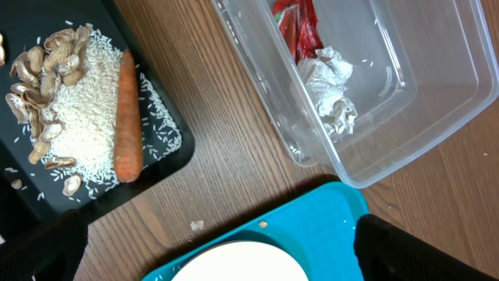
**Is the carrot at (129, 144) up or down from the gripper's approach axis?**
Down

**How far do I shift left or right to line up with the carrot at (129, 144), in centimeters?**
Left: 8.7 cm

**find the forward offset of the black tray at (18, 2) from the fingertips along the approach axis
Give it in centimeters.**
~20.6 cm

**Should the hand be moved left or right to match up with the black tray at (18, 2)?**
Left

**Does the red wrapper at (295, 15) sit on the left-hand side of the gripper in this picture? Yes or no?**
No

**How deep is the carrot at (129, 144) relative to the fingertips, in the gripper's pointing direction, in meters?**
~0.159 m

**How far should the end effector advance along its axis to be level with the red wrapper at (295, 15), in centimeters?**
~24.0 cm

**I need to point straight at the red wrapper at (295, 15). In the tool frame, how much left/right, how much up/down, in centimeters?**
Right: 7.5 cm, then up: 4.6 cm

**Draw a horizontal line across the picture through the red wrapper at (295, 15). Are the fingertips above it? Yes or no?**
No

